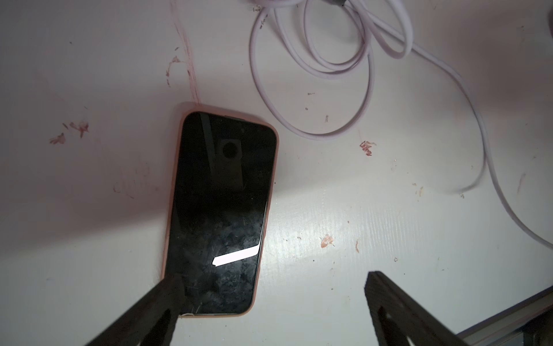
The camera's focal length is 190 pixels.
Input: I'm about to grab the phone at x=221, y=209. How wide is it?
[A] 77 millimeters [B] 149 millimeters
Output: [A]
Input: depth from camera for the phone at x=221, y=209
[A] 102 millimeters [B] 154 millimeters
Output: [B]
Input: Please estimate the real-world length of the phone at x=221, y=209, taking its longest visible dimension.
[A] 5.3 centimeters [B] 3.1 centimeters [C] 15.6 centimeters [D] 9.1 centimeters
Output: [C]
